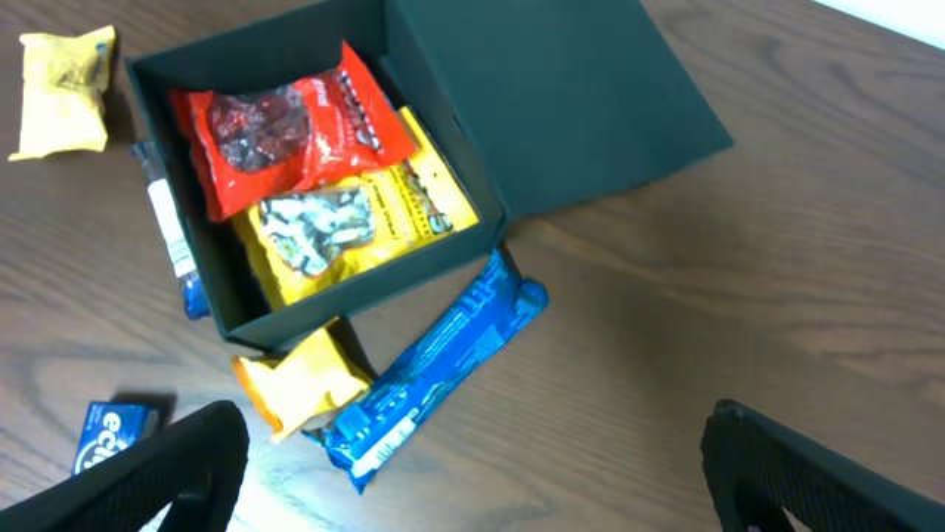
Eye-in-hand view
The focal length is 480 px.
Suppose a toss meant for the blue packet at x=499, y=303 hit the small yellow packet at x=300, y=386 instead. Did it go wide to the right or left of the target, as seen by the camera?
Left.
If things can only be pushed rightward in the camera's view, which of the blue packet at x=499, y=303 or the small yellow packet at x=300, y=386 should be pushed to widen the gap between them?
The blue packet.
